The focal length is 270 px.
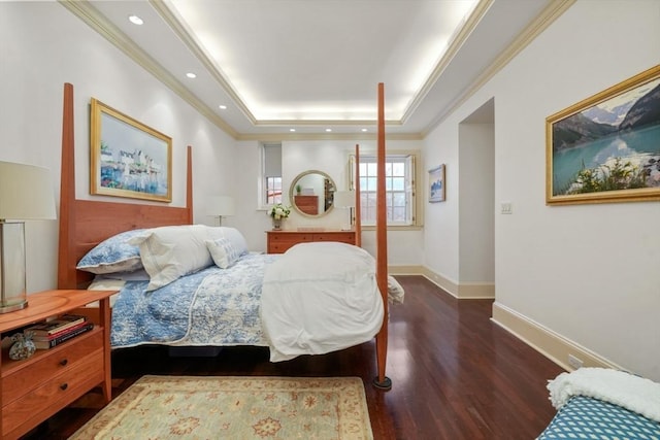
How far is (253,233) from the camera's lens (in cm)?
495

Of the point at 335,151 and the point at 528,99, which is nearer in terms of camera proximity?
the point at 528,99

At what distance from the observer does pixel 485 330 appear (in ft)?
8.55

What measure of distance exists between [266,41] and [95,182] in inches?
78.3

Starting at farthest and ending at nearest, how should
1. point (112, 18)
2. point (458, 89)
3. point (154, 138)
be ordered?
point (458, 89)
point (154, 138)
point (112, 18)

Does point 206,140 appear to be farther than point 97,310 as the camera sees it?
Yes

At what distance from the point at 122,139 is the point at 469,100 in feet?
12.1

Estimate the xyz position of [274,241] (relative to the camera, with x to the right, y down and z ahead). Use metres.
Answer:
(-0.91, 0.36, 4.48)

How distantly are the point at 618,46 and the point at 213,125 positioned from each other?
4260mm

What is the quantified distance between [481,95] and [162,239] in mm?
3476

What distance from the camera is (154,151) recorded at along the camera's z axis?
2674 mm

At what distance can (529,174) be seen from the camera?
235cm

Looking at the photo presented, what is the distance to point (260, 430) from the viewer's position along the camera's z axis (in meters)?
1.39

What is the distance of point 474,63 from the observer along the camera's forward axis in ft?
8.94

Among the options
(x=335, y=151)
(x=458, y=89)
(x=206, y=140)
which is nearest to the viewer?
(x=458, y=89)

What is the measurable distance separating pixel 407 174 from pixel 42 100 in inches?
186

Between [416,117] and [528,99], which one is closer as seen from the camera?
[528,99]

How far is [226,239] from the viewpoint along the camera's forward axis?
2.58m

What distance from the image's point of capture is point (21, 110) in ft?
5.21

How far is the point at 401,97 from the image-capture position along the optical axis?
4.04m

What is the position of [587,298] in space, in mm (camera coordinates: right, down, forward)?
(1709, 521, 1799)

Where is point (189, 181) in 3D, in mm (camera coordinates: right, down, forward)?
(-1681, -456, 3234)

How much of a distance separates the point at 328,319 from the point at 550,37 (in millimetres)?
2646
